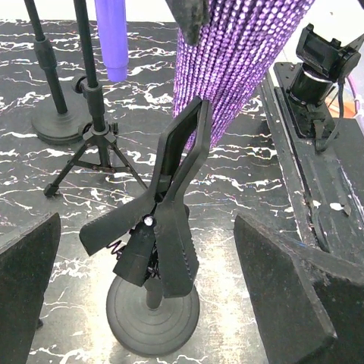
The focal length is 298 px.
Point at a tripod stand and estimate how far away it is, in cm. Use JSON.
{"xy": [98, 114], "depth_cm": 34.0}
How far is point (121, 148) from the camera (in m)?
0.479
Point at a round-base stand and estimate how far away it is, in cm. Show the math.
Pixel: (152, 314)
Opposite edges: (106, 312), (196, 325)
Apparent span = sqrt((196 - 106)**2 + (325 - 312)**2) = 91 px
Actual span ~ 10.6 cm
Distance from the camera = focal length * actual span / apparent span = 298 * 10.6 / 91 = 34.7 cm
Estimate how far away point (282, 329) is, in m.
0.097
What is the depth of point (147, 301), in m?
0.335
